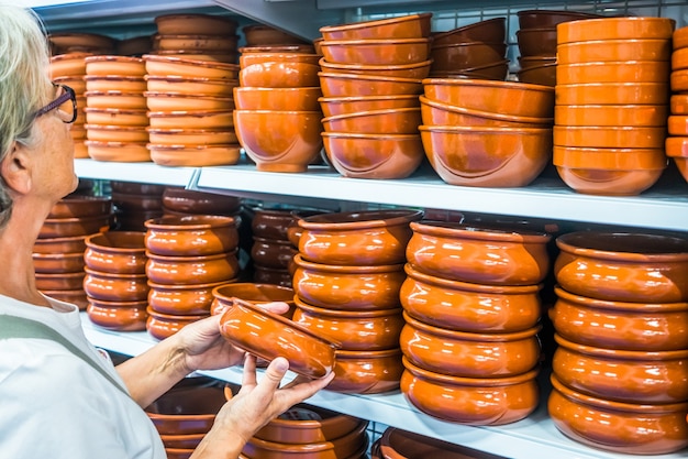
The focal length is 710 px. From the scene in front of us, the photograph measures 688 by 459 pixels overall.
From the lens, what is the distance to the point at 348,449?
52.8 inches

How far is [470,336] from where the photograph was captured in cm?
111

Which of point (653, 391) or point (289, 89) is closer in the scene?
point (653, 391)

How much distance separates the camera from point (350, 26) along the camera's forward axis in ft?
3.91

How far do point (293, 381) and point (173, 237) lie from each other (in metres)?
0.47

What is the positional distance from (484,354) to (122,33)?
5.61ft

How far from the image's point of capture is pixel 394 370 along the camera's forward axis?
4.12ft

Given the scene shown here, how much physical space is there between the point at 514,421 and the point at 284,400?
374mm

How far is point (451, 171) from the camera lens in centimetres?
112

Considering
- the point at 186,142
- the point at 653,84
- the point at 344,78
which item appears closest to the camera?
the point at 653,84

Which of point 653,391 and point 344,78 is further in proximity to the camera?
point 344,78

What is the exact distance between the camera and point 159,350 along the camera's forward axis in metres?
1.40

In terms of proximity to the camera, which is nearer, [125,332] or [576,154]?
[576,154]

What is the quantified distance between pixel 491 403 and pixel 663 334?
27 cm

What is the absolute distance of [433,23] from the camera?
5.58ft

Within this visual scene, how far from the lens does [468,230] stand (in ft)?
3.58

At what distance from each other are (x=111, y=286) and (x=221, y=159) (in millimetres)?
413

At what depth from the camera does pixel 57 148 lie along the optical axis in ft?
3.51

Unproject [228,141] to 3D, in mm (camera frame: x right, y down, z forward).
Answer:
(-257, -195, 1587)

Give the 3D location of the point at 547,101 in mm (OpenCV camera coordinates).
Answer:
(311, -195, 1091)

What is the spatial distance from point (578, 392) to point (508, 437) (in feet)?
0.43

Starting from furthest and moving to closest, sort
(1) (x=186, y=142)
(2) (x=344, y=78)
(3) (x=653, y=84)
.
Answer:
(1) (x=186, y=142) → (2) (x=344, y=78) → (3) (x=653, y=84)

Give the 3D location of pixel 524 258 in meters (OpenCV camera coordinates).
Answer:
(0.28, 0.04, 1.09)
